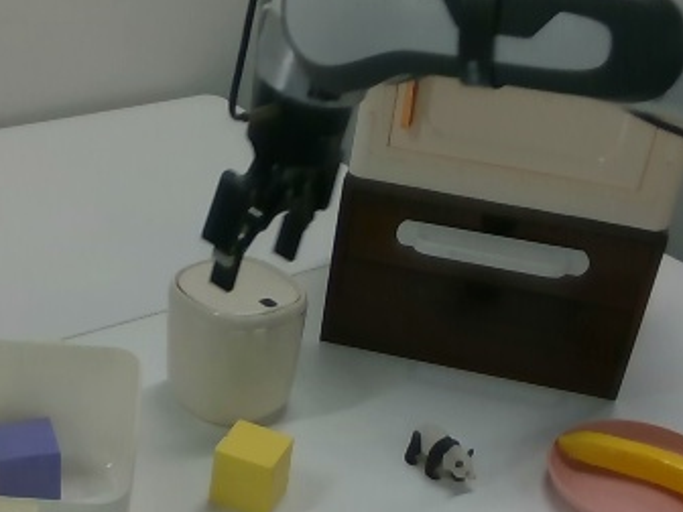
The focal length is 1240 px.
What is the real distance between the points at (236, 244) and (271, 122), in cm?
9.8
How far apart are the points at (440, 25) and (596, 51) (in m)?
0.093
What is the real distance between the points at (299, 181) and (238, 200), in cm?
7.7
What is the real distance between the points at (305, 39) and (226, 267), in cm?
25.3
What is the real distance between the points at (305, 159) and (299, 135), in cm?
2.1
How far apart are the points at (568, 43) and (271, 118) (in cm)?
29.8
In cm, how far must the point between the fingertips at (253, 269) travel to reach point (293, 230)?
5.1
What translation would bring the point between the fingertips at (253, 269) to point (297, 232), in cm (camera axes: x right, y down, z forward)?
3.8, -3.2, 1.3
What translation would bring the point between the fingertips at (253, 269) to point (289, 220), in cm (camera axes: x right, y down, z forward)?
3.1, -4.3, 1.4
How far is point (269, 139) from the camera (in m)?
0.932
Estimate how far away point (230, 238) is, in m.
0.945
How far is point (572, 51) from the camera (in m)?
0.671
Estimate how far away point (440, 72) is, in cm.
72.2
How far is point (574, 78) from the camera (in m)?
0.677
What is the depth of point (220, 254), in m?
0.979
